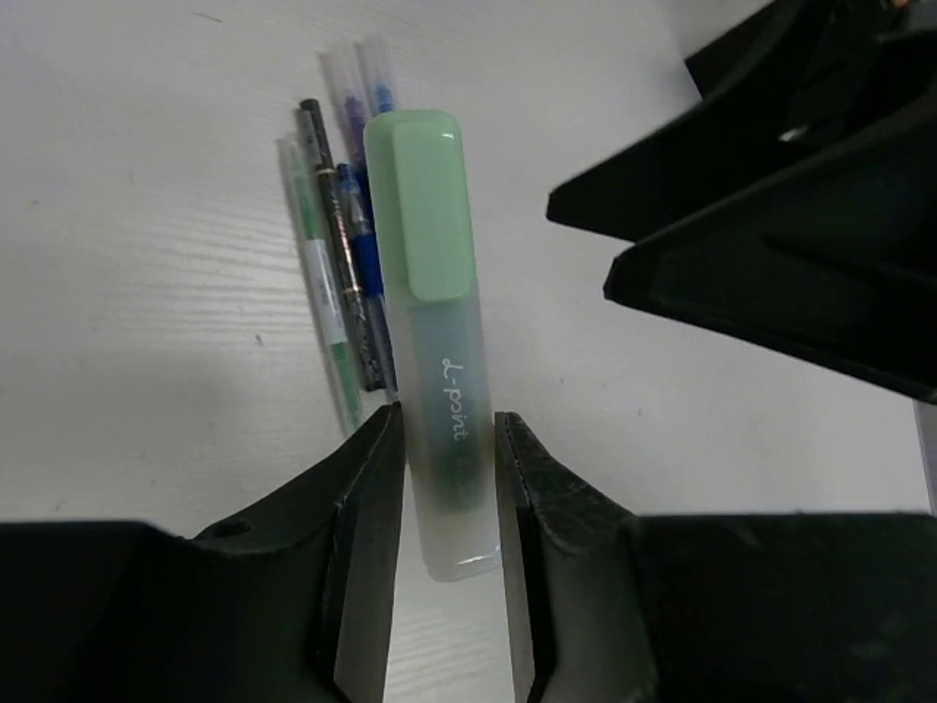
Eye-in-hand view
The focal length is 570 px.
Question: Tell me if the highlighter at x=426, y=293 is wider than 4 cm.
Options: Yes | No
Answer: No

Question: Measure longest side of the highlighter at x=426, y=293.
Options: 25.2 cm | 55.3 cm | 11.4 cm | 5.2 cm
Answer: 11.4 cm

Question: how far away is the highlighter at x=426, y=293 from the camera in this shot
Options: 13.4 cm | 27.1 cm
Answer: 13.4 cm

